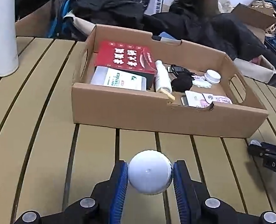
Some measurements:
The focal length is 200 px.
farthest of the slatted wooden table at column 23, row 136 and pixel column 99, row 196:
slatted wooden table at column 23, row 136
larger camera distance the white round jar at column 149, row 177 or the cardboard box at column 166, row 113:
cardboard box
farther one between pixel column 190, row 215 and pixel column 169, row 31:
pixel column 169, row 31
